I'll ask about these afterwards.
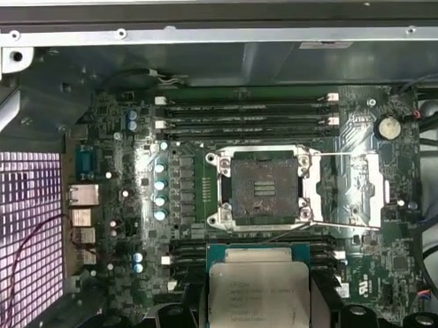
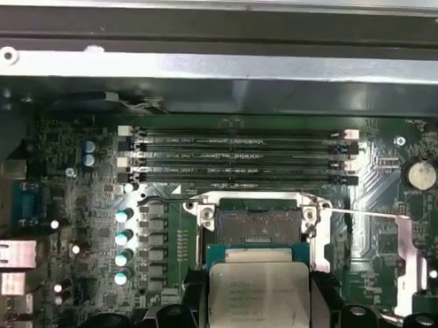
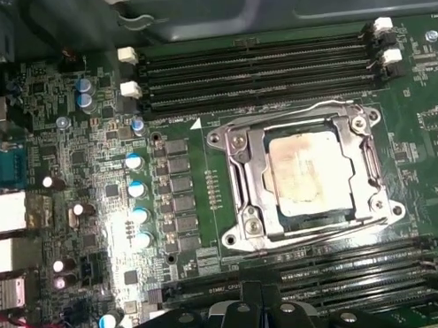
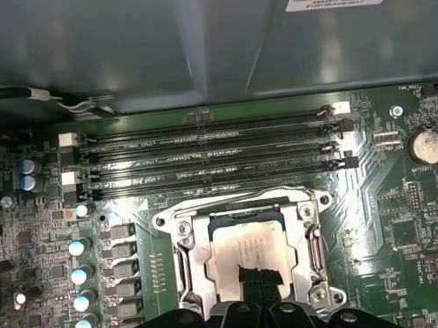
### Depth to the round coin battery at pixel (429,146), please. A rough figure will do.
8 inches

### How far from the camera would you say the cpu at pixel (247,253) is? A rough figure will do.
8 inches

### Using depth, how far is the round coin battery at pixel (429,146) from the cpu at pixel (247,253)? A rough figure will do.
5 inches

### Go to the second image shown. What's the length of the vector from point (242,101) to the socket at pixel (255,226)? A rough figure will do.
4 inches

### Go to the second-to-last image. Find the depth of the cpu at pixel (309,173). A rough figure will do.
7 inches

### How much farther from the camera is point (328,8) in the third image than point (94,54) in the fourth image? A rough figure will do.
3 inches

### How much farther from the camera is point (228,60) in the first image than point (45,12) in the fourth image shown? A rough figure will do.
6 inches

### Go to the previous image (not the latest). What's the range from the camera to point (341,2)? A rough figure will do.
8 inches

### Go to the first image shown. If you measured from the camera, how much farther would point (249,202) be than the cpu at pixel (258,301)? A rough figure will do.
6 inches

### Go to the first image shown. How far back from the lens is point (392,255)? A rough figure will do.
12 inches

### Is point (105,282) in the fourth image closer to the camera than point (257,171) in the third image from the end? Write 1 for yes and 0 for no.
1

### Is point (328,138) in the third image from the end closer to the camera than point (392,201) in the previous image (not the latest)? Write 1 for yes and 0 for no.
0

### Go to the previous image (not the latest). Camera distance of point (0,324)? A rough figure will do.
7 inches

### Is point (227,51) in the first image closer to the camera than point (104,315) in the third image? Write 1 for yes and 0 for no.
0

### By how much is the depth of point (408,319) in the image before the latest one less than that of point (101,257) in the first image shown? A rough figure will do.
5 inches

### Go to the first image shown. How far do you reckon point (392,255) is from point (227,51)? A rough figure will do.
9 inches

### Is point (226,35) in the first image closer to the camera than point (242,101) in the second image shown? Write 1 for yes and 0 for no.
1

